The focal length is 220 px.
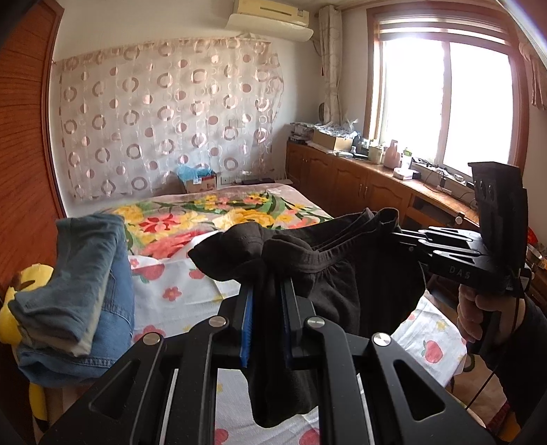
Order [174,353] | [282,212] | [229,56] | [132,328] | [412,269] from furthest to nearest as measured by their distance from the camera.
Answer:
[229,56] → [282,212] → [132,328] → [412,269] → [174,353]

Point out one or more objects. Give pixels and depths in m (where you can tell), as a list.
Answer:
- yellow plush toy (6, 326)
- wooden cabinet (360, 186): 1.629 m

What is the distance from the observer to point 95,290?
0.181 meters

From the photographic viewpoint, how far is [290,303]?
83 mm

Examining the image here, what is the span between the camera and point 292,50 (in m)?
1.814

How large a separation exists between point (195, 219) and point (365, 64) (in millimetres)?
2156

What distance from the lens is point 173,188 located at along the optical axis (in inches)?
76.60

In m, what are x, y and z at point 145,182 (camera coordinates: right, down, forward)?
(-1.211, -0.388, 1.780)

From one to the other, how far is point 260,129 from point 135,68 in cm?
144.7

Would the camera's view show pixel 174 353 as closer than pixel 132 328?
Yes

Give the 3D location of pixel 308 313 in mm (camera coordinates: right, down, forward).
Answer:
(14, 35, 79)

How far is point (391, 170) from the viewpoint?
1538 mm

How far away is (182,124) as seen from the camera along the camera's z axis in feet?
5.703

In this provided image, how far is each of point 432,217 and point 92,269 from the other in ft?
5.131

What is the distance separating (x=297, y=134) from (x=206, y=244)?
7.769 ft

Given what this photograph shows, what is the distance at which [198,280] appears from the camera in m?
0.387

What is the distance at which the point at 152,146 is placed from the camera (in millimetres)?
1677

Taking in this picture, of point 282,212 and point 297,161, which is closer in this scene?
point 282,212
